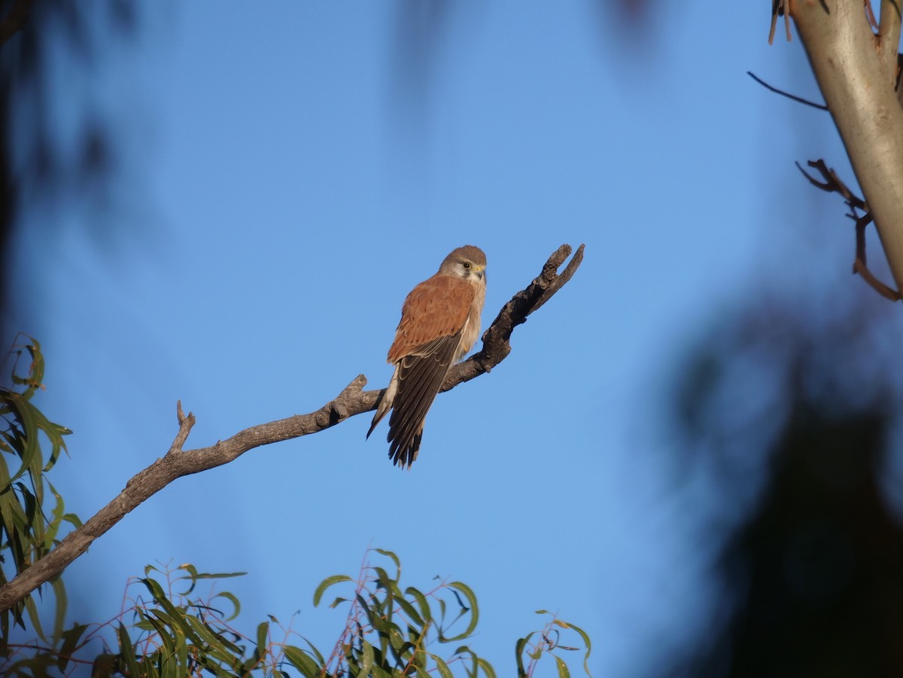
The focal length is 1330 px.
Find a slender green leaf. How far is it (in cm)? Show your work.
Position in the image: (464, 609)
Opposite edges: (462, 639), (466, 584)
Size in the image = √((466 - 462)² + (639 - 584)²) = 55 px
Physical size ≈ 9.3 cm
Depth = focal length · physical size / size in the image = 1330 · 9.3 / 55 = 224.9 cm
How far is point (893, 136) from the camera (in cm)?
157.3
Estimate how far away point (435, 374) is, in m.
2.800
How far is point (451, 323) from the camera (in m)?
3.026
